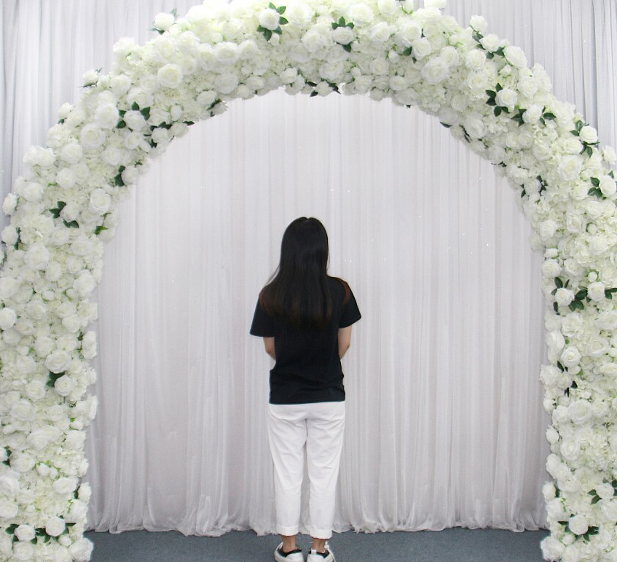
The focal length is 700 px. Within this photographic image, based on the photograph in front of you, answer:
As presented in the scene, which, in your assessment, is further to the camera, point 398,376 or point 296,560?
point 398,376

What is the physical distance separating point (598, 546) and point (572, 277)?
113cm

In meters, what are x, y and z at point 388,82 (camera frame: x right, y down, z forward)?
(0.33, -0.82, 2.88)

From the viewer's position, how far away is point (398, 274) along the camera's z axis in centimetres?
358

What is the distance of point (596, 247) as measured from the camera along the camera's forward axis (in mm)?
2827

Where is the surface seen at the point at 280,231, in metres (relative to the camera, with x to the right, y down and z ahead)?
(-0.14, -0.25, 3.58)

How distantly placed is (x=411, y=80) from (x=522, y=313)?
1.41 m

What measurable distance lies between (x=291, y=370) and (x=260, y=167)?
44.5 inches

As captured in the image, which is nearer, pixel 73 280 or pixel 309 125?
pixel 73 280

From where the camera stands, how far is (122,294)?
3.54 metres

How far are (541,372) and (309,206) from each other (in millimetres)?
1393

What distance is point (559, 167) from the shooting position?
2.87 meters

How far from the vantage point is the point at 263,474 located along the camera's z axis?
11.7 ft

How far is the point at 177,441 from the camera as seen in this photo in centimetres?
360

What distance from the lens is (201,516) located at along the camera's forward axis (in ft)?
11.5

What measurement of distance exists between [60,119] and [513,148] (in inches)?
75.7

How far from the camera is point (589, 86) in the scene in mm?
3516

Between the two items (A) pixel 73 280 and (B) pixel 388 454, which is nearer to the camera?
(A) pixel 73 280

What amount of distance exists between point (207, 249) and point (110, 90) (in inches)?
38.1

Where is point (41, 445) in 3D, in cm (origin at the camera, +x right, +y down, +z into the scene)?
(-111, 68, 291)

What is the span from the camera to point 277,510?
3.09 metres
